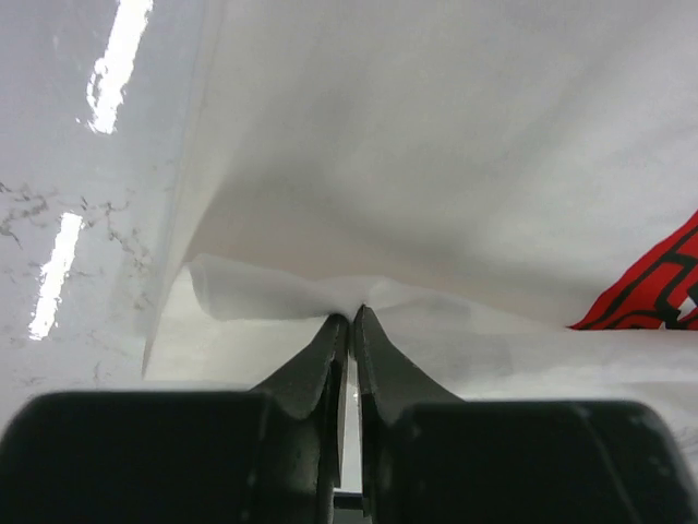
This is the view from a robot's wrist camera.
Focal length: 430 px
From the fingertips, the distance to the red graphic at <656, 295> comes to 20.2 centimeters.
